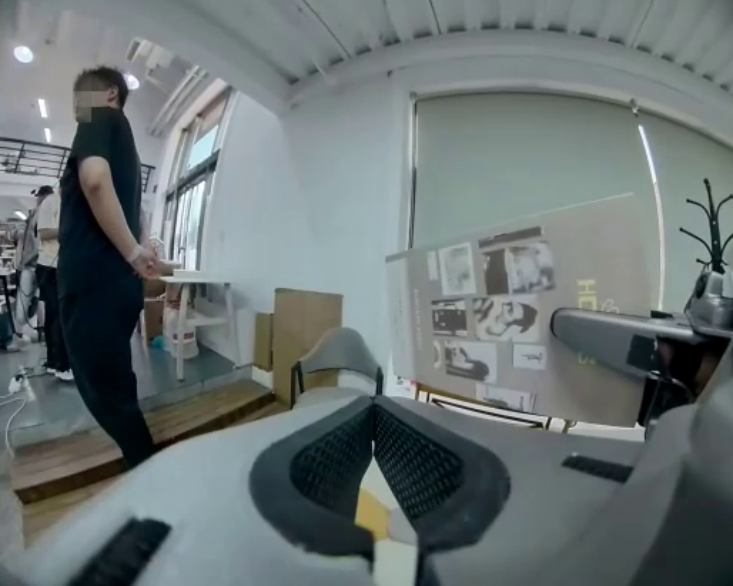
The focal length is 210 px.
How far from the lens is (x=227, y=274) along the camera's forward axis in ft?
6.617

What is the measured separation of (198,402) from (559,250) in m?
1.888

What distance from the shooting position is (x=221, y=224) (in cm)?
208.0

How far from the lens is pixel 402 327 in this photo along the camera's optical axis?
0.890 feet

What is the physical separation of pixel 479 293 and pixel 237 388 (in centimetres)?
188.3

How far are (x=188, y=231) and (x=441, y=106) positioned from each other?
166.96 inches

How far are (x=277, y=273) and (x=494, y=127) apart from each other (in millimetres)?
1931

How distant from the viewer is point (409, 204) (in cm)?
136.2

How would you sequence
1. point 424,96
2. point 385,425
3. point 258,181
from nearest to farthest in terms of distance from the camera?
1. point 385,425
2. point 424,96
3. point 258,181

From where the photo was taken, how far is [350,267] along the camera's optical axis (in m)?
1.378

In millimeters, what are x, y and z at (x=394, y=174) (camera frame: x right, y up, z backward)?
(171, 737, -1229)

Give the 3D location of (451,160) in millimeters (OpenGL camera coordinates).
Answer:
(566, 892, -1250)

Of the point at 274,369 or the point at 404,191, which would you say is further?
the point at 274,369

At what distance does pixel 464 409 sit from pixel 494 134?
1.724 meters

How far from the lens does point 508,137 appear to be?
107.4 centimetres

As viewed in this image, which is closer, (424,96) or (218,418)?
(218,418)

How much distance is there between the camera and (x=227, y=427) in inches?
45.52

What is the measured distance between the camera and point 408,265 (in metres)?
0.260

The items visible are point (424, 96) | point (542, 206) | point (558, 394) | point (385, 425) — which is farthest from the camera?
point (424, 96)

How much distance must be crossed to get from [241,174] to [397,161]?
5.619 feet

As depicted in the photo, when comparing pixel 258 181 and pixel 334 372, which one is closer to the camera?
pixel 334 372

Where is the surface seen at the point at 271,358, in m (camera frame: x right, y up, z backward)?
(-0.792, -0.548, -1.671)

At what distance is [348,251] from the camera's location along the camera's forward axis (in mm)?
1381
